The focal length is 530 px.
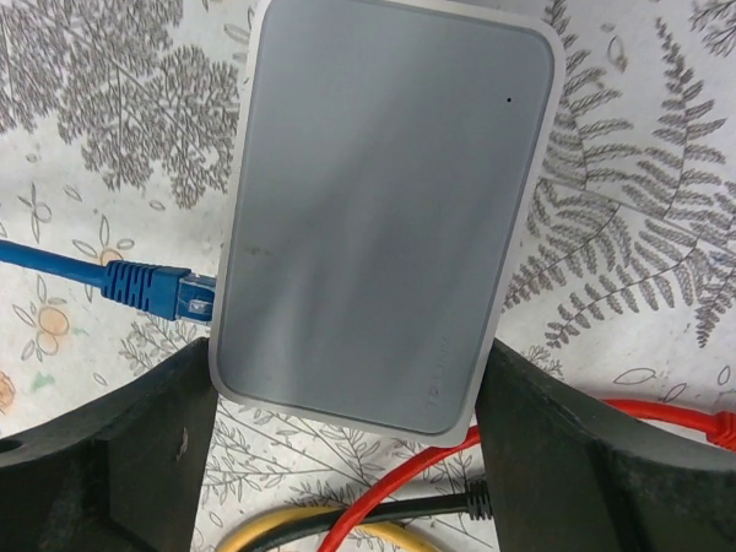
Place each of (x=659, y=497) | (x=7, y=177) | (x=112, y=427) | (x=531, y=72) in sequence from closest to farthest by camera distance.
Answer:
(x=659, y=497) < (x=112, y=427) < (x=531, y=72) < (x=7, y=177)

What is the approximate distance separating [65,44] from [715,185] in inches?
8.29

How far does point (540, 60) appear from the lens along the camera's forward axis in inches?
4.37

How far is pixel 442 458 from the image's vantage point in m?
0.176

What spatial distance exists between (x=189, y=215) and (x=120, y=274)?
0.152ft

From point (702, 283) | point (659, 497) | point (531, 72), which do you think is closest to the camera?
point (659, 497)

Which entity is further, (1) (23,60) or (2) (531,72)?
(1) (23,60)

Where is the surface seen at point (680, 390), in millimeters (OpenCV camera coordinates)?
(100, 37, 171)

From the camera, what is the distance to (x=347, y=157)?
119mm

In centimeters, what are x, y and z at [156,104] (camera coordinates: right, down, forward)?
(-7.1, -5.7, 17.5)

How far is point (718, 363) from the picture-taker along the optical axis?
0.168 meters

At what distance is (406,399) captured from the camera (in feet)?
0.439

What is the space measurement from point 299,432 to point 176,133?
11.4 centimetres

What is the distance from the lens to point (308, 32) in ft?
0.371

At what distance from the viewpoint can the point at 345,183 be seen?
12.0 centimetres

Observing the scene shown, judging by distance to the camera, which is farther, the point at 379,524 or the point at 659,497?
the point at 379,524

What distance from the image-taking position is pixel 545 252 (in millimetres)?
168

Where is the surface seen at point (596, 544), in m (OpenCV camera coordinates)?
(0.033, 0.039, 0.077)

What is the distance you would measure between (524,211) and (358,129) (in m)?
0.041

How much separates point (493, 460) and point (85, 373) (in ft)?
0.517

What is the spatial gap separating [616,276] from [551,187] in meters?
0.035

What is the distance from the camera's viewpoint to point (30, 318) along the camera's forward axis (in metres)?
0.199

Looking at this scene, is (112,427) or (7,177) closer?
(112,427)
